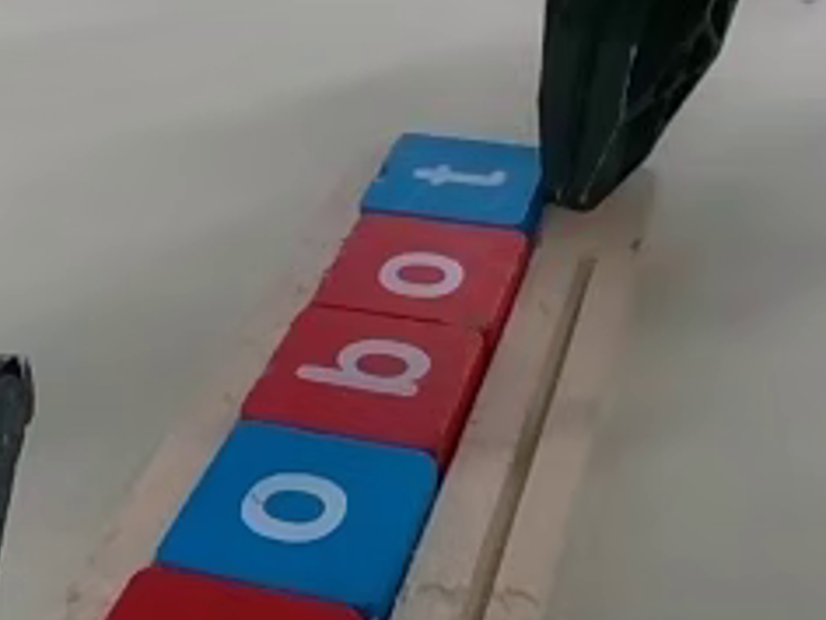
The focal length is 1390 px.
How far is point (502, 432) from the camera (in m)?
0.214
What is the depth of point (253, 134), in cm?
31.5
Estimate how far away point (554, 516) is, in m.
0.200
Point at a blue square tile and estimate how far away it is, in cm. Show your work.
Location: (299, 513)
Opposite edges: (200, 483), (416, 544)
Size in pixels = sqrt((416 - 200)**2 + (544 - 483)**2) = 224 px
Real size ~ 3.2 cm
Distance = focal length * real size / size in pixels = 1390 * 3.2 / 224 = 19.9 cm
